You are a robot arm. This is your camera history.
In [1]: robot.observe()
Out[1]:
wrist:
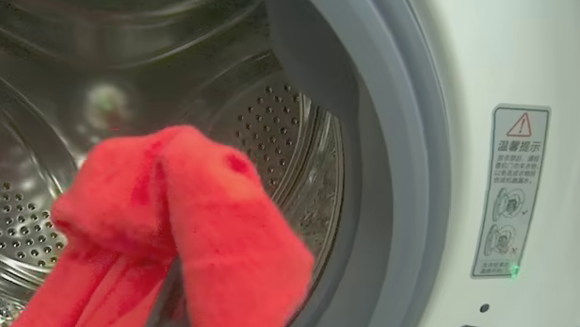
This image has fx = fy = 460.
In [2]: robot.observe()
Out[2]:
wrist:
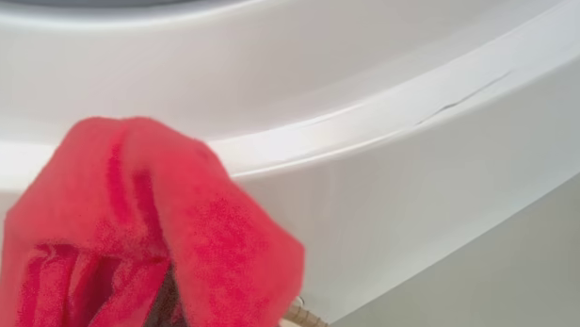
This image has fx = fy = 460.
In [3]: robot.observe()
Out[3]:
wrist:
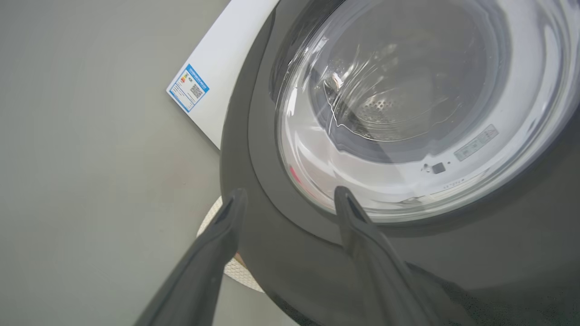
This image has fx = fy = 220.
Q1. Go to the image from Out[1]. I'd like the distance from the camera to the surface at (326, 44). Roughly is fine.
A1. Looks like 20 cm.

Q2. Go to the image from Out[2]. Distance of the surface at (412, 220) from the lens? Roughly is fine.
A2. I'd estimate 30 cm.

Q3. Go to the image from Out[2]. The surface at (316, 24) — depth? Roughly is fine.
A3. The depth is 19 cm.

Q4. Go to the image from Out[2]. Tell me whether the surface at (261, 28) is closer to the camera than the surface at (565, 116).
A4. yes

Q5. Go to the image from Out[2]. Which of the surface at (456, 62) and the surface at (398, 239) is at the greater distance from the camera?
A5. The surface at (398, 239) is deeper.

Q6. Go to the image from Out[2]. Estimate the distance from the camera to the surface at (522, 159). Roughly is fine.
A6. Roughly 26 cm.

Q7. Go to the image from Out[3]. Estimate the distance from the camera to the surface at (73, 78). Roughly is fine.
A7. The camera is 44 cm from the surface at (73, 78).

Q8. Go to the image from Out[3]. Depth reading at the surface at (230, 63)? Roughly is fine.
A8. I'd estimate 48 cm.

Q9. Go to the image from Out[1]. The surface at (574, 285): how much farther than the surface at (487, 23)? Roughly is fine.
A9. Looks like 5 cm.

